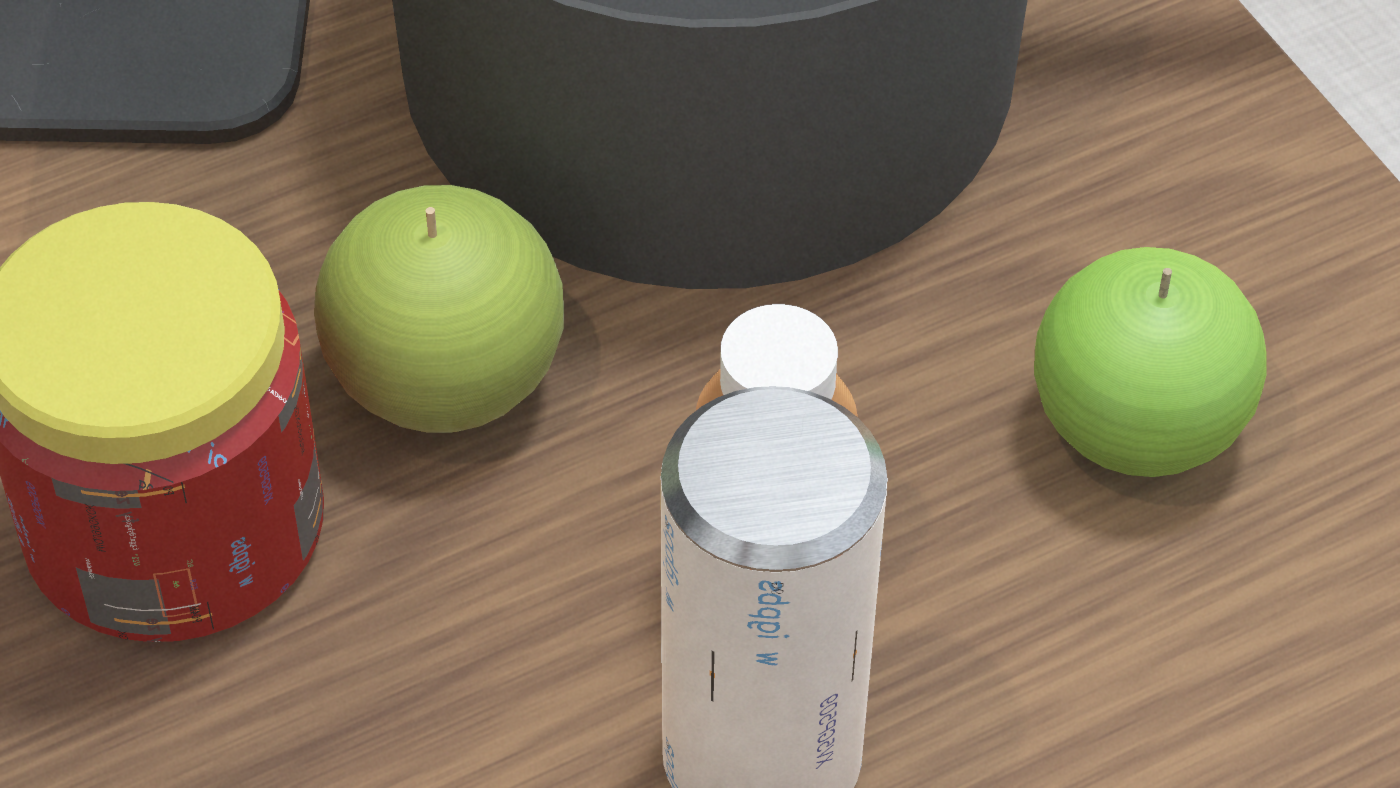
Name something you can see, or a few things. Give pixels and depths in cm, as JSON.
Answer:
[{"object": "can", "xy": [768, 591], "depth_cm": 72.5}]

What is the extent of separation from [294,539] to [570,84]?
147 millimetres

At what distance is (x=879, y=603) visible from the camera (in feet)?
2.849

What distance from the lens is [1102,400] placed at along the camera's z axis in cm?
85.7

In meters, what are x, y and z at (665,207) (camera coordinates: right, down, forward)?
(-0.010, -0.054, 0.906)

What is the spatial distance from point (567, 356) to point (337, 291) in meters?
0.084

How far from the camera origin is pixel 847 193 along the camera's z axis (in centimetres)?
91.3

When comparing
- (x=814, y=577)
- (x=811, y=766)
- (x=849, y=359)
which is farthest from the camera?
(x=849, y=359)

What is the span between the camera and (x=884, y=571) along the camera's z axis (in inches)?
34.44

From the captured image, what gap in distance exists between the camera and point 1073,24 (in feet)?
3.290

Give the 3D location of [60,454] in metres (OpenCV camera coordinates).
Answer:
(-0.163, 0.015, 0.797)

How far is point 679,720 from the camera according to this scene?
0.793m

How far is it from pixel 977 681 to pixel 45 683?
253 millimetres

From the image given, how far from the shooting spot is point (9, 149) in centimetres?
96.8

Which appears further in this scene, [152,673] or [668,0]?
[668,0]

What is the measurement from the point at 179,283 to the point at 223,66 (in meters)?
0.181

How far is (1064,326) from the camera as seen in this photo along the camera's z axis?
0.866 m

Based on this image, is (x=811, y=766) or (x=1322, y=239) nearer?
(x=811, y=766)
